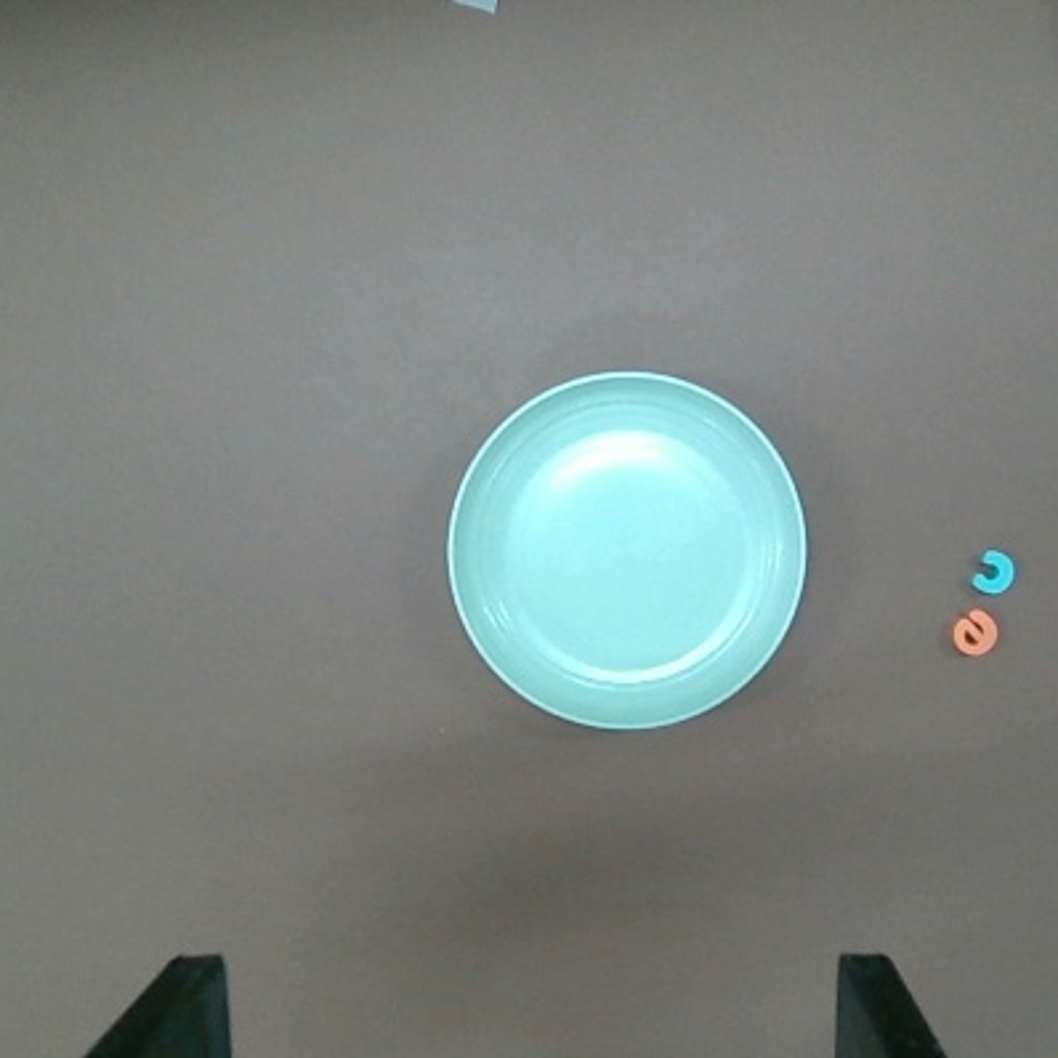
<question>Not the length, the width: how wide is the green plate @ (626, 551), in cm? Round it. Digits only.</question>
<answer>20</answer>
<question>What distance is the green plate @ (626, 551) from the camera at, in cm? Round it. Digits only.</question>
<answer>59</answer>
